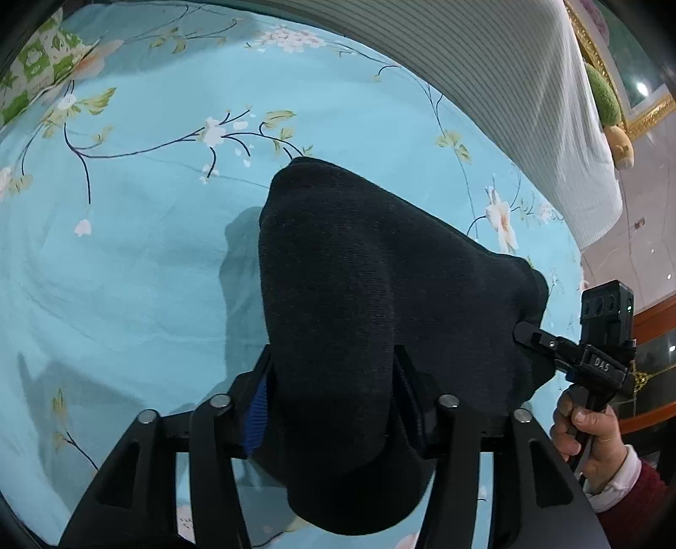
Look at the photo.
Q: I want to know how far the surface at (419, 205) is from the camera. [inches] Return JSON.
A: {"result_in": 9.6}
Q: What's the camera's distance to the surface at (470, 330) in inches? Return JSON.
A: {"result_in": 6.1}
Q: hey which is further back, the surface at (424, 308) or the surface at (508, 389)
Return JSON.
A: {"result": "surface at (508, 389)"}
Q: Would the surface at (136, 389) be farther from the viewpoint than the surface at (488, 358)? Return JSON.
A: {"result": false}
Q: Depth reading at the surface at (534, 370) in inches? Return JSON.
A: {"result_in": 6.9}
